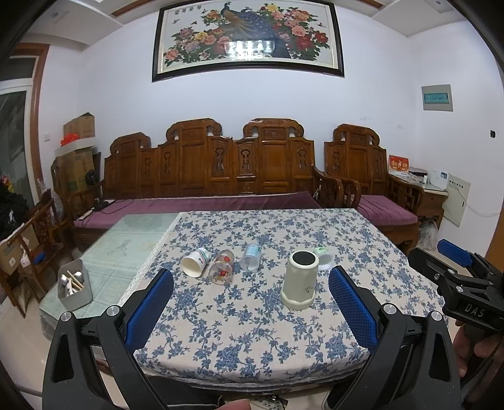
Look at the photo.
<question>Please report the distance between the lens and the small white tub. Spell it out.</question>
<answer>Fifty-seven centimetres</answer>
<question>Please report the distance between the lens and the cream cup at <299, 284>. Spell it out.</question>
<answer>Forty-one centimetres</answer>
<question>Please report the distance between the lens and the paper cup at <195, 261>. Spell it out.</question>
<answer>Fifty-four centimetres</answer>
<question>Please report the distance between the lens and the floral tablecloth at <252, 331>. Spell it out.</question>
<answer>Thirty-eight centimetres</answer>
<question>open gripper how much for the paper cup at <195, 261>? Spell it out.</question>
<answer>Seven centimetres</answer>
